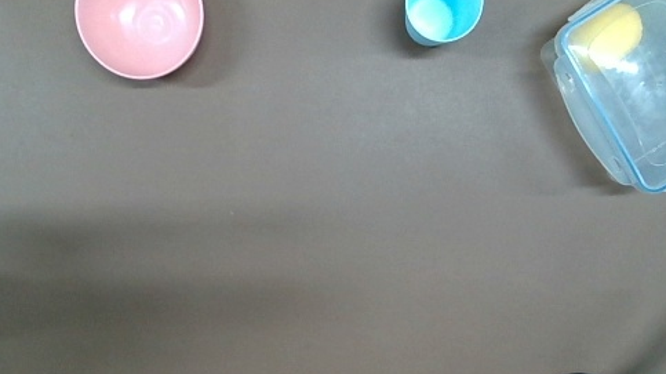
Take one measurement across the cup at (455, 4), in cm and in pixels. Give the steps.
Physical size ≈ 8.4 cm
Edge pixels: (406, 4), (483, 4)
Size in pixels = 483 − 406 = 77 px
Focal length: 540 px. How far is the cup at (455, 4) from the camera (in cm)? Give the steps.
Depth = focal length × physical size / size in pixels = 540 × 8.4 / 77 = 58.9 cm
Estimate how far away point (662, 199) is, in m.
0.619
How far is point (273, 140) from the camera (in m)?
0.616
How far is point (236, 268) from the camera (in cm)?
63.7
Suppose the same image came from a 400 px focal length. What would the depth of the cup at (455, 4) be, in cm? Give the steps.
Depth = focal length × physical size / size in pixels = 400 × 8.4 / 77 = 43.6 cm
